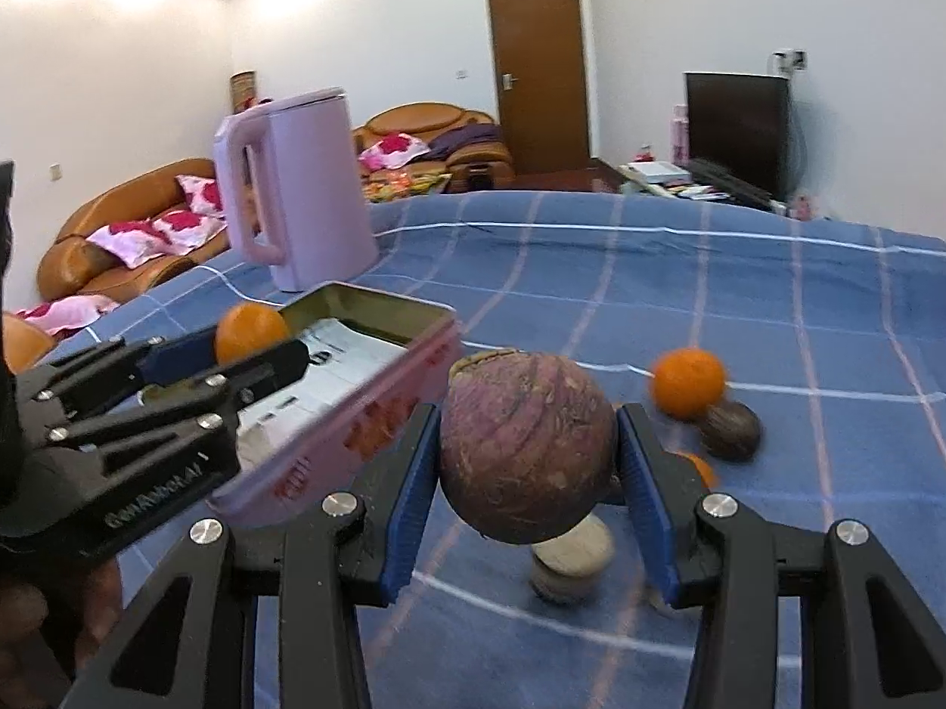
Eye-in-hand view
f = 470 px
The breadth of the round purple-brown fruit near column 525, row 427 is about 3.9 centimetres.
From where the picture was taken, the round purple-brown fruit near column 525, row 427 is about 9.5 centimetres away.
